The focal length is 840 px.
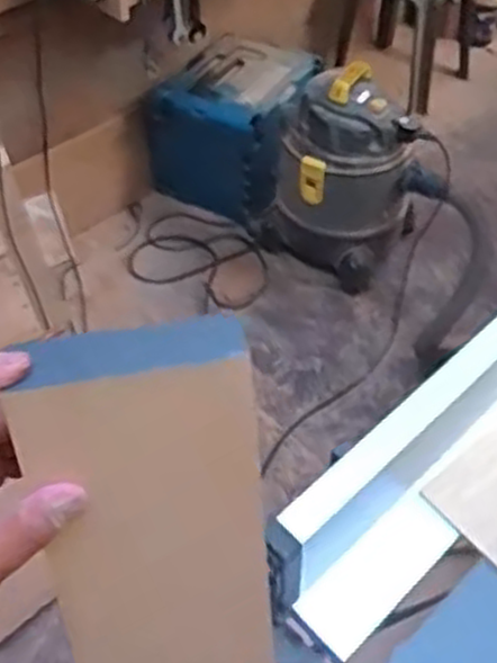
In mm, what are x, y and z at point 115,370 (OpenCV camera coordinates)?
(-57, 15, 362)

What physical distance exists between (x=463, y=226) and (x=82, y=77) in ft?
3.06

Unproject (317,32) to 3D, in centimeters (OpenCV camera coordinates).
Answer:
(19.6, -83.4, 224.5)

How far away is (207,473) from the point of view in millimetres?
451

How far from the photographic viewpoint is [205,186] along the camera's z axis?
2.13 metres

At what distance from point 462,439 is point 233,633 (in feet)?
0.97

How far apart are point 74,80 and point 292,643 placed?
1.48 m

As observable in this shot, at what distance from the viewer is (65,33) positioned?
1.67 meters

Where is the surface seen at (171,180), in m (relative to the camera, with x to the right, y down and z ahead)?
(-0.202, -0.398, 2.161)

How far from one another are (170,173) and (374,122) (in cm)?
64.1

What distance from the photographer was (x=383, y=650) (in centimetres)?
64.0

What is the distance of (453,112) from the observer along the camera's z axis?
248.7 centimetres

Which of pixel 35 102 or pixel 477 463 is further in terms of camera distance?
pixel 35 102

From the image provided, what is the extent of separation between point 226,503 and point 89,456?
0.265 ft

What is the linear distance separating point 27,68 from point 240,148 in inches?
21.47

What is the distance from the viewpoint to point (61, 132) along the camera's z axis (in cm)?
193.2

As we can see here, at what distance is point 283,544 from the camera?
1.980 feet

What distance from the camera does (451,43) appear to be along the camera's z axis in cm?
249.5

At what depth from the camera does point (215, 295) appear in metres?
2.03
